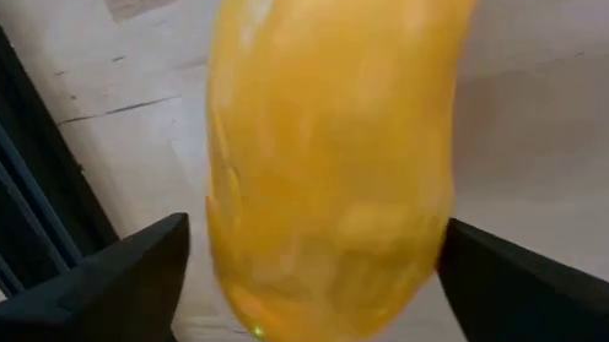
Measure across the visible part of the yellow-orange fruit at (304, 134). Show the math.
Real span ≈ 5.3 cm
Endpoints: (209, 121), (451, 154)
Apparent span = √((451 − 209)² + (154 − 121)²) = 244 px
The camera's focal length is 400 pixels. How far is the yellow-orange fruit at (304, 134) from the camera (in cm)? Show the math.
Depth = focal length × real span / apparent span = 400 × 5.3 / 244 = 8.7 cm
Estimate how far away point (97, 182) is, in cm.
18.6
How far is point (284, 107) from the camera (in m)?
0.08
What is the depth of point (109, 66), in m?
0.15
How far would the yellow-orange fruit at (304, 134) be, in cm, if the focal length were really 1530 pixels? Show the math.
Depth = focal length × real span / apparent span = 1530 × 5.3 / 244 = 33.2 cm
